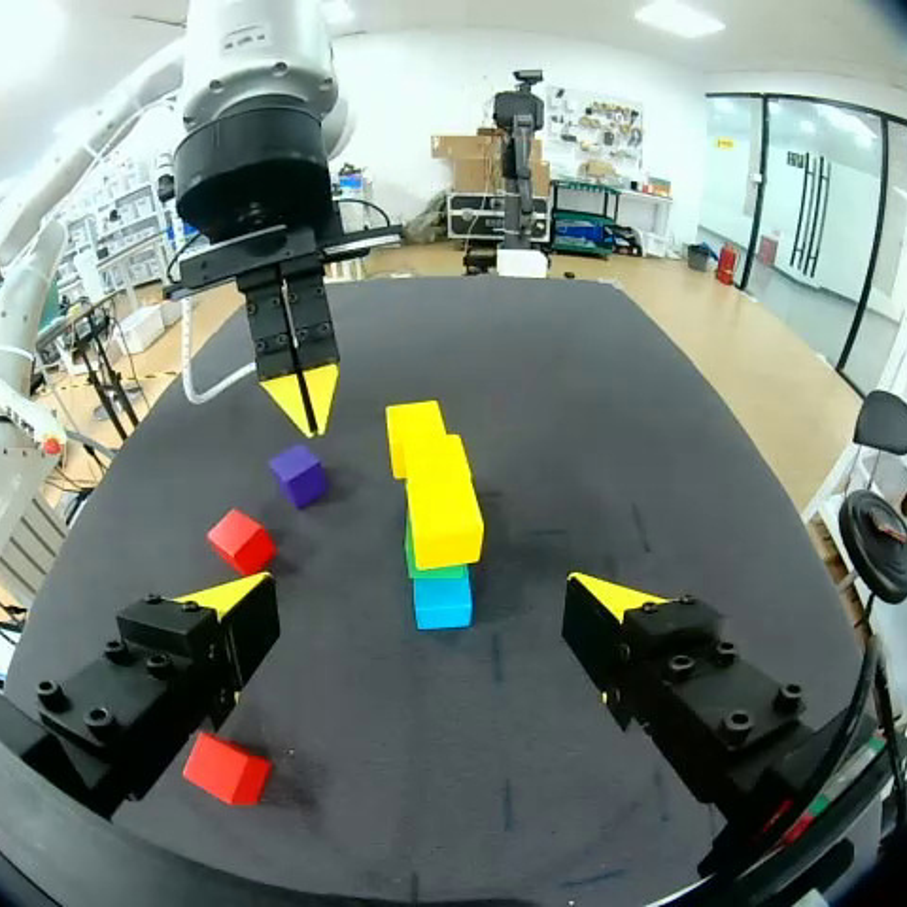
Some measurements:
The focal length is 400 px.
(1) From the camera's view, compared with the purple cube seen at (x=299, y=471), is the blue cube seen at (x=443, y=599) right or left?
Solution: right
(2) With the camera as the reference point, is the purple cube seen at (x=299, y=471) farther or closer than the centred yellow cube seen at (x=443, y=509)?
Solution: farther
(3) which direction does the purple cube seen at (x=299, y=471) need to be dragged to reach the centred yellow cube seen at (x=443, y=509), right or left?
Solution: right
(4) Horizontally in the photo, is the path from the red cube seen at (x=240, y=539) to the blue cube seen at (x=443, y=599) to the right or to the left?
Solution: right
(5) Quick check: is the centred yellow cube seen at (x=443, y=509) too wide for fingers that open to 0.054 m? Yes or no?
Solution: No.
